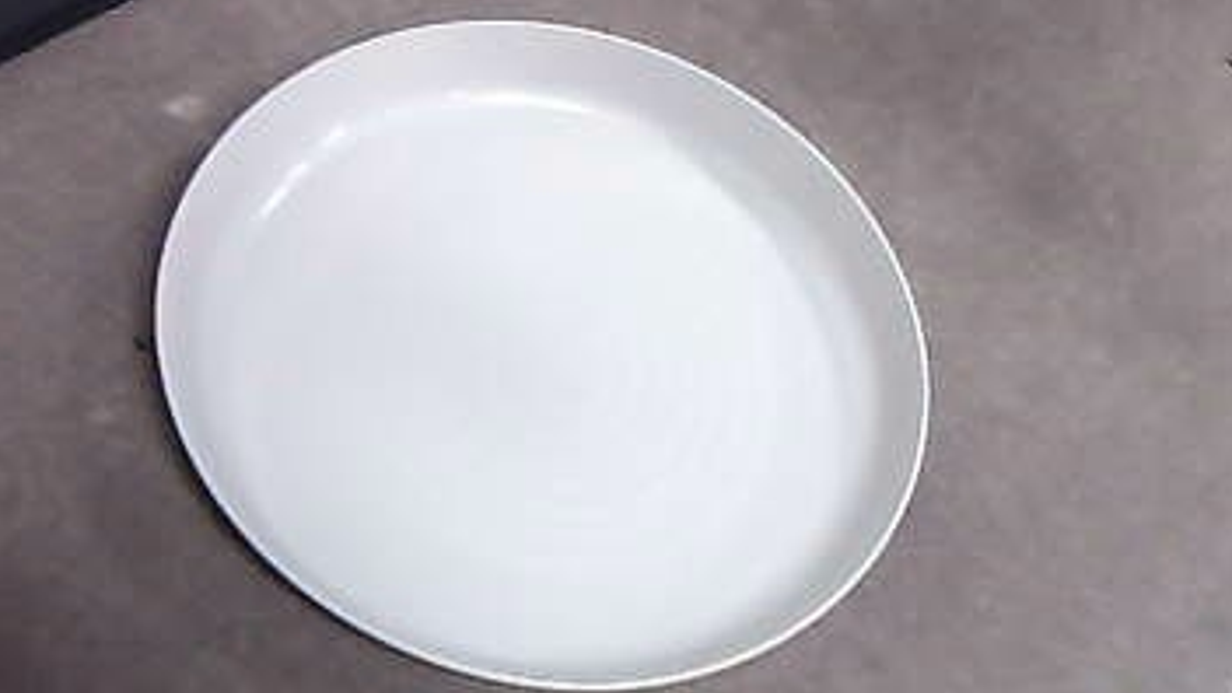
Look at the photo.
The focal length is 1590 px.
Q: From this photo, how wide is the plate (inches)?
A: 7.4
